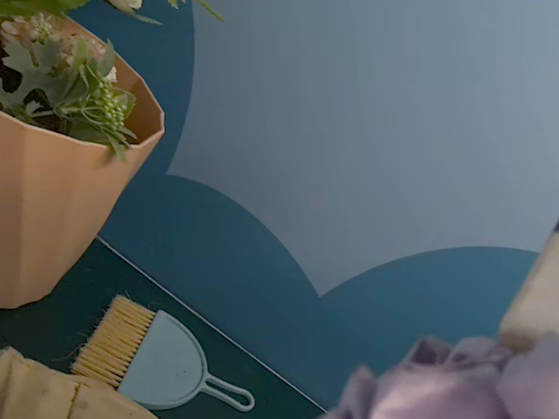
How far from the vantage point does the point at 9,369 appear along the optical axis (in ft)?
1.478

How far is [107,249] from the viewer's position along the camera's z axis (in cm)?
62.5

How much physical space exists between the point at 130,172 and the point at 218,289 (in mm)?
229

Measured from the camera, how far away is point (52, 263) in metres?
0.497

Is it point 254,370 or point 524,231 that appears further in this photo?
point 254,370

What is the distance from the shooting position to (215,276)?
26.17 inches

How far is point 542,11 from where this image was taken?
0.472 metres

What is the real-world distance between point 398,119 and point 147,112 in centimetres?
22.5

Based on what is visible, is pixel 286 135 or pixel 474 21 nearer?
pixel 474 21

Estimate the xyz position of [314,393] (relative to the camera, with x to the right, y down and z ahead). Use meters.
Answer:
(0.043, 0.220, 0.663)

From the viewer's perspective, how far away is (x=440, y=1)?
0.505 meters

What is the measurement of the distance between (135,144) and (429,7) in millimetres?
280

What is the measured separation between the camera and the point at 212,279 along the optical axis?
666mm

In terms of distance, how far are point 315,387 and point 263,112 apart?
1.020ft

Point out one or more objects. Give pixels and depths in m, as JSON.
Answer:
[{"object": "dustpan", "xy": [166, 368], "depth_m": 0.530}]

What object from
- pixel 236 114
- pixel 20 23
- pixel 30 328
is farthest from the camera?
pixel 236 114

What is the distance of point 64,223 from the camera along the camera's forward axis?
0.464 meters

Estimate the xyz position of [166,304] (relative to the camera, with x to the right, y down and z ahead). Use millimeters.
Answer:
(-112, 99, 607)
